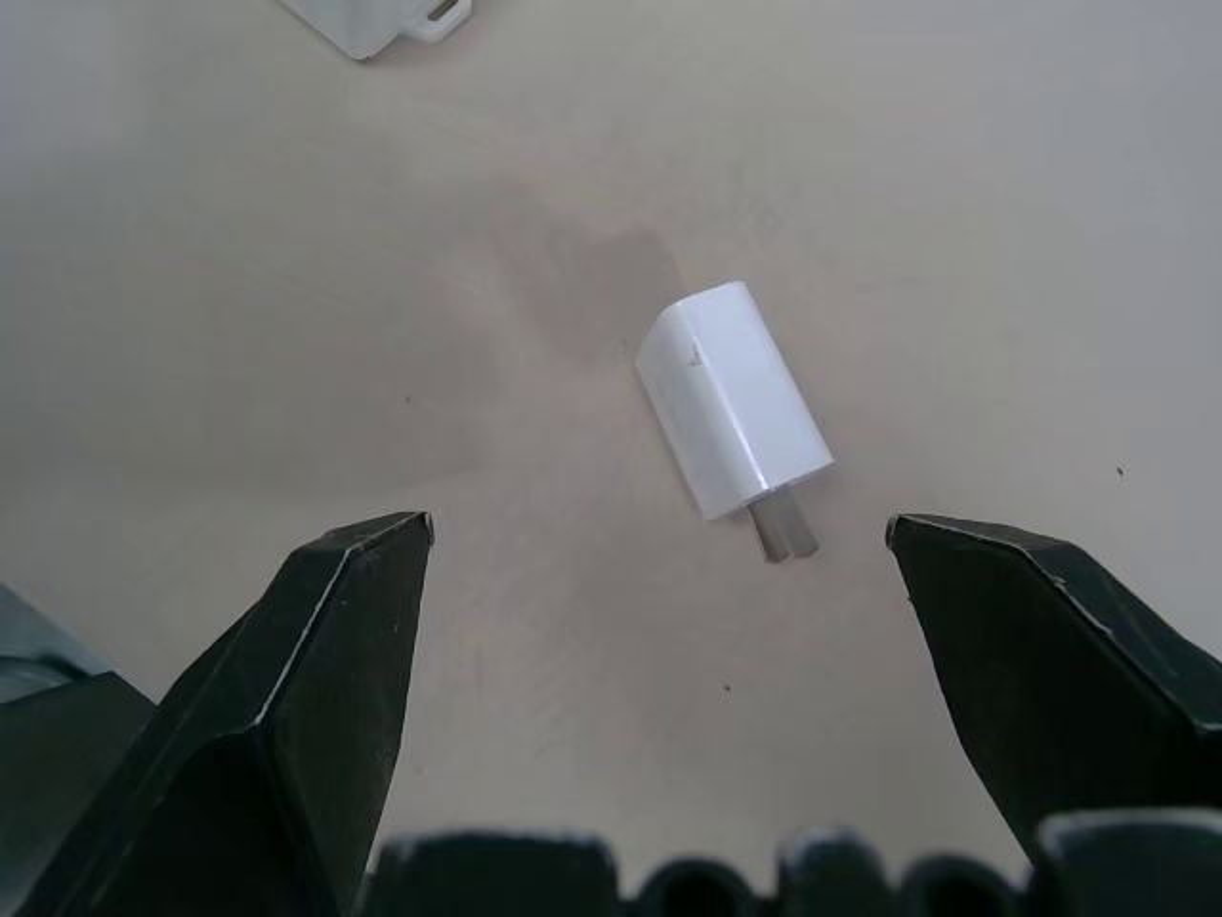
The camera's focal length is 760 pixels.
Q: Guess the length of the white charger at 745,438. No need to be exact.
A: 0.06 m
